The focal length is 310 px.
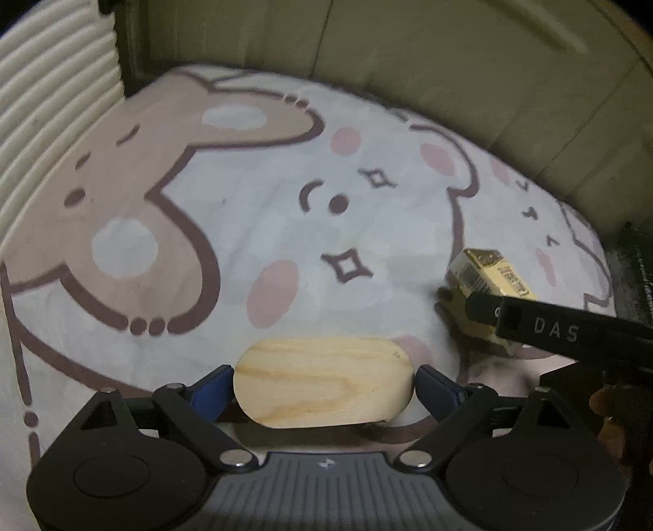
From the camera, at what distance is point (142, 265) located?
18.2 cm

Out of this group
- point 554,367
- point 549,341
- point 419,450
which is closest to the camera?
point 419,450

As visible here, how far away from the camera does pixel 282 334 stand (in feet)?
0.605

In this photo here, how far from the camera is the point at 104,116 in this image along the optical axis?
0.238m

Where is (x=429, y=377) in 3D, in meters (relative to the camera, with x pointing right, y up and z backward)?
(0.046, -0.035, -0.125)

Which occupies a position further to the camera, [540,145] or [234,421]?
[540,145]

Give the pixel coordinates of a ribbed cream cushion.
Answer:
(45, 119)

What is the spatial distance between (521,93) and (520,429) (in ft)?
1.297

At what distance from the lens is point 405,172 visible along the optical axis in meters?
0.272

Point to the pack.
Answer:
(486, 278)

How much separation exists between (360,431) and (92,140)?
370mm

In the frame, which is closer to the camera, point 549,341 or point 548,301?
point 549,341

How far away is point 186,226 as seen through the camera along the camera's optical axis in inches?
7.86

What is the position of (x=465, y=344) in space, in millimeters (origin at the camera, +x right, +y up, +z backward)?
(106, -35, -213)

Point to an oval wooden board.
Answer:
(323, 382)

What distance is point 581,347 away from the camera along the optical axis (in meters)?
0.084

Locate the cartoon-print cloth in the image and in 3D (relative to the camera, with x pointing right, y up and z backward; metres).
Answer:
(245,229), at (-0.057, 0.049, -0.208)

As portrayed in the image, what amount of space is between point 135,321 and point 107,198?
11.9 cm

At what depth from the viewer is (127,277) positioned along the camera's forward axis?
0.576ft

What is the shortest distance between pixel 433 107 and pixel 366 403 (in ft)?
1.213

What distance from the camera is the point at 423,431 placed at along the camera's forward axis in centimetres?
17.9
